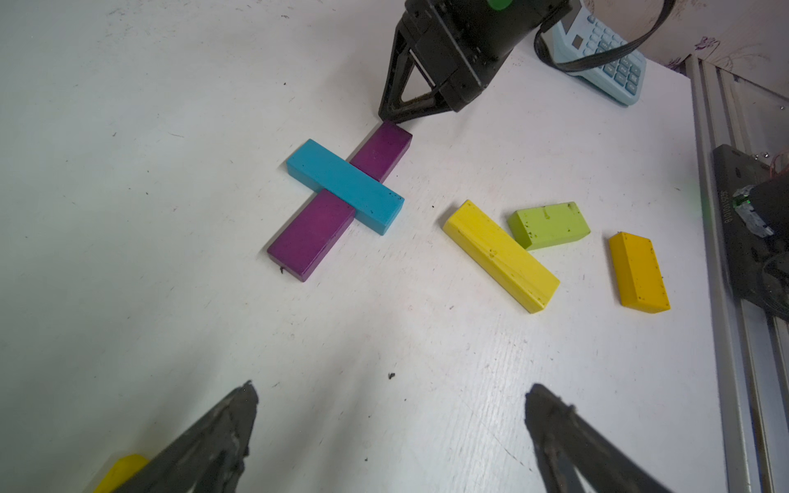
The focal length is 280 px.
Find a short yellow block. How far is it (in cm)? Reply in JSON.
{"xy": [639, 279], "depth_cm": 21.8}
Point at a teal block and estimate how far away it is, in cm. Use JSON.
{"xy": [319, 168], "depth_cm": 20.9}
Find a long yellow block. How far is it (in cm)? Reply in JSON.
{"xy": [486, 242], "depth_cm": 20.8}
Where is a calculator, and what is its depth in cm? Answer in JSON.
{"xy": [582, 36], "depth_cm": 35.5}
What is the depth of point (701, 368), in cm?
21.0
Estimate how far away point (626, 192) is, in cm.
27.9
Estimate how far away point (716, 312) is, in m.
0.236
